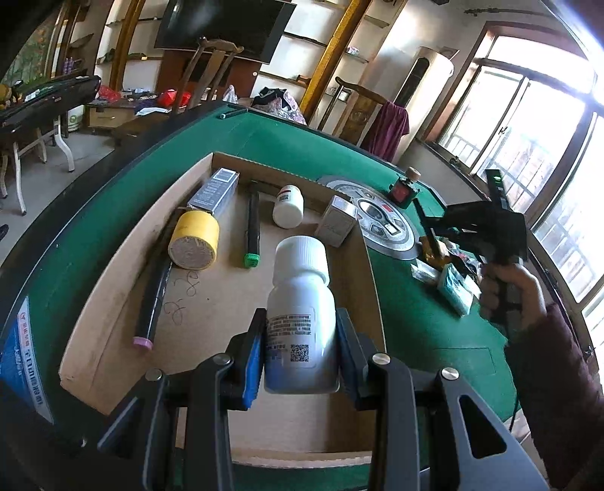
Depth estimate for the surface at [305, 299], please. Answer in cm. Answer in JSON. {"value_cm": 9.8}
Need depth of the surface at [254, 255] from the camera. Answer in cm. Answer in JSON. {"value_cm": 20.5}
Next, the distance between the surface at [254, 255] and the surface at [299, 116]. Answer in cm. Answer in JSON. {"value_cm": 195.2}
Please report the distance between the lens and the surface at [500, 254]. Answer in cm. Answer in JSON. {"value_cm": 19.5}
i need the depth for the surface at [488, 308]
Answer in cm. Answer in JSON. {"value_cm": 20.5}
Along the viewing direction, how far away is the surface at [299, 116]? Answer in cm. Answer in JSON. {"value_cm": 175.3}
